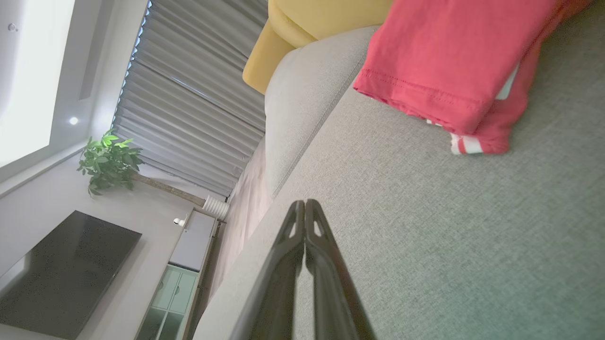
- What is the depth value of pixel 511,299?
- The camera is 0.11 m from pixel 511,299.
- Next, the distance between pixel 192,114 and the jersey at 439,56.
- 3.93 m or so.
- Calculate the distance from pixel 223,15 to pixel 157,23.
- 0.85 m or so.
- Find the distance between the jersey at 439,56 and the camera.
- I'd estimate 0.16 m.
